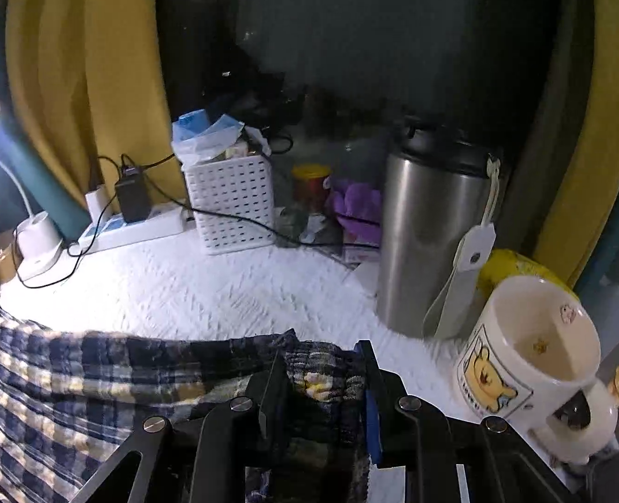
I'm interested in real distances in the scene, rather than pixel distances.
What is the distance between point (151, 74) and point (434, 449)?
421mm

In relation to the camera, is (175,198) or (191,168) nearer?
(191,168)

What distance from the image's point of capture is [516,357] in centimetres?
12.5

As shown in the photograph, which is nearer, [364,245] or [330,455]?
[330,455]

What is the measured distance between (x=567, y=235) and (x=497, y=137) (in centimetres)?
21.7

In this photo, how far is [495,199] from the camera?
5.55 inches

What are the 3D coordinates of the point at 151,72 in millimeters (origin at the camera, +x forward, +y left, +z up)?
(268, 200, 231)

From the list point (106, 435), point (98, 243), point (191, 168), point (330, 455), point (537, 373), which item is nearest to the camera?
point (330, 455)

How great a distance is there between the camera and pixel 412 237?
0.608ft

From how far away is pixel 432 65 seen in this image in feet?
1.149

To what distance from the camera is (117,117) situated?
0.303 metres

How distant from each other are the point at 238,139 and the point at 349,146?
19.5 centimetres

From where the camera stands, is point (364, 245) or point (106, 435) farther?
point (364, 245)

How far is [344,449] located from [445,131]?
0.187 metres

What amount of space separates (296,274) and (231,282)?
0.072 metres

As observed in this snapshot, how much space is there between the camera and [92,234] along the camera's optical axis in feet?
1.163

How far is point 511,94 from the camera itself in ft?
1.167

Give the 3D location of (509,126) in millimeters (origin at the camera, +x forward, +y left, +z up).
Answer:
(389, -355, 239)

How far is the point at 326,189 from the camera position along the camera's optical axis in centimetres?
39.6

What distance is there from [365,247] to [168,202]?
31.3 cm

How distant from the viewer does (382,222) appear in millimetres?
215

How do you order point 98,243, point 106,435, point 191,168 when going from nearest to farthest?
point 106,435
point 191,168
point 98,243

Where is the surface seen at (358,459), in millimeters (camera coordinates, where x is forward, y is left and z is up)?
(89, -18, -81)
